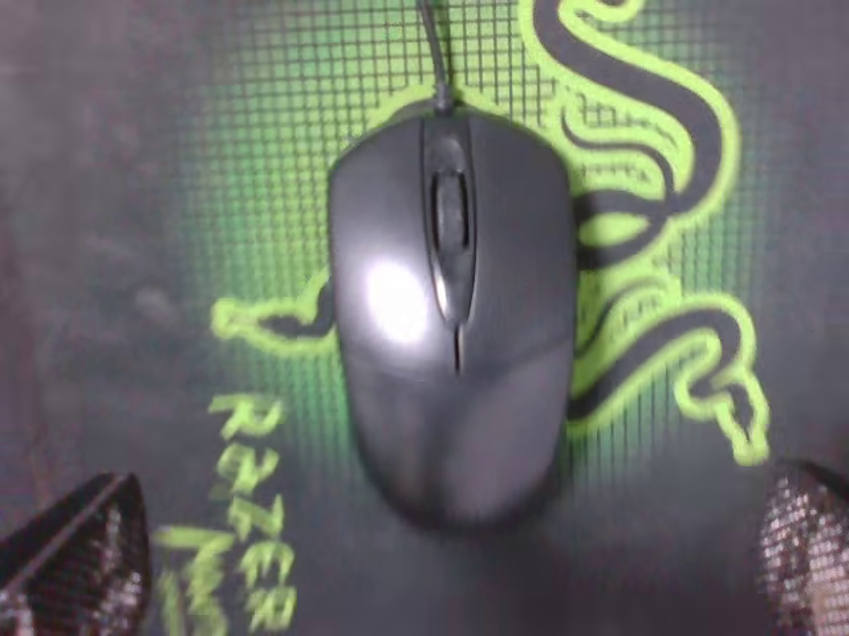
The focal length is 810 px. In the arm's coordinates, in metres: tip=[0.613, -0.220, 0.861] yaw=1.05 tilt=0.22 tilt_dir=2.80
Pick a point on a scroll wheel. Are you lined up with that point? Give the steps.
Scroll wheel: at (451, 213)
Going straight down, the gripper lands at: (439, 401)
Offset right in the picture ~ 0.002 m
Offset up in the picture ~ 0.043 m
Picture right, in the arm's axes = (cos(yaw), sin(yaw)) = (cos(1.05), sin(1.05)) = (0.498, 0.867)
Picture up, in the arm's axes = (-sin(yaw), cos(yaw)) = (-0.867, 0.498)
Move = offset right * picture right + offset up * picture up = 0.002 * (0.498, 0.867) + 0.043 * (-0.867, 0.498) = (-0.036, 0.023) m
Goal = tip + move = (0.613, -0.220) + (-0.036, 0.023) = (0.577, -0.197) m
Length of the move = sqrt((-0.036)**2 + 0.023**2) = 0.043 m
Lined up (within 0.02 m)? 0.043 >= 0.02, so no
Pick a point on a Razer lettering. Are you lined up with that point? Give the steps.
Razer lettering: at (267, 518)
Going straight down, the gripper lands at: (439, 401)
Offset right in the picture ~ -0.048 m
Offset up in the picture ~ -0.046 m
Picture right, in the arm's axes = (cos(yaw), sin(yaw)) = (cos(1.05), sin(1.05)) = (0.498, 0.867)
Picture up, in the arm's axes = (-sin(yaw), cos(yaw)) = (-0.867, 0.498)
Move = offset right * picture right + offset up * picture up = -0.048 * (0.498, 0.867) + (-0.046) * (-0.867, 0.498) = (0.016, -0.065) m
Goal = tip + move = (0.613, -0.220) + (0.016, -0.065) = (0.629, -0.285) m
Length of the move = sqrt(0.016**2 + (-0.065)**2) = 0.067 m
Lined up (within 0.02 m)? 0.067 >= 0.02, so no
